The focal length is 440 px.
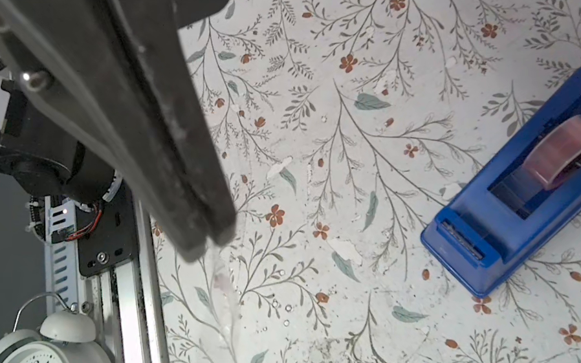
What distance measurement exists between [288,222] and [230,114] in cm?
13.6

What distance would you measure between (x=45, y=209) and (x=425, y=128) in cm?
43.2

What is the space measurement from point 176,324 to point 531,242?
11.69 inches

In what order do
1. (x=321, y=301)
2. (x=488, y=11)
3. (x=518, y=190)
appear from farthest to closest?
(x=488, y=11), (x=321, y=301), (x=518, y=190)

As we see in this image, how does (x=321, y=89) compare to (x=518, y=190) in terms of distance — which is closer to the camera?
(x=518, y=190)

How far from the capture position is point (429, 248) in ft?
1.18

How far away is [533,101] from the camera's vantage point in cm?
39.2

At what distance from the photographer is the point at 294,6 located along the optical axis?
19.57 inches

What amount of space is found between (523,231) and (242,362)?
238 millimetres

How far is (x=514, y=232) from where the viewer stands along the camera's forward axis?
0.31m

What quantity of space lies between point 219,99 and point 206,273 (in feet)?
0.60

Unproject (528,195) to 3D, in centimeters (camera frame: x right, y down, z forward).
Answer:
(15.7, 0.9, 31.8)

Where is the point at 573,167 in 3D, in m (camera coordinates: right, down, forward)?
(0.178, -0.009, 0.305)

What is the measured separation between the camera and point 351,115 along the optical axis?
432 mm

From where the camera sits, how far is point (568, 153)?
295 mm

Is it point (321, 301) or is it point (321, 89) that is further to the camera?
point (321, 89)

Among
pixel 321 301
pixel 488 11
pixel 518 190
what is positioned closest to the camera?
pixel 518 190

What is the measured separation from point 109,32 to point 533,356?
0.35 m

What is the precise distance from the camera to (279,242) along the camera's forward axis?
407 mm

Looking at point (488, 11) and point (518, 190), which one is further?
point (488, 11)

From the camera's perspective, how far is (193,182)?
0.299 feet

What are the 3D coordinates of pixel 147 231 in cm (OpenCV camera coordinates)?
(-15.6, 4.9, 44.8)

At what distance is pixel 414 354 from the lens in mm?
350
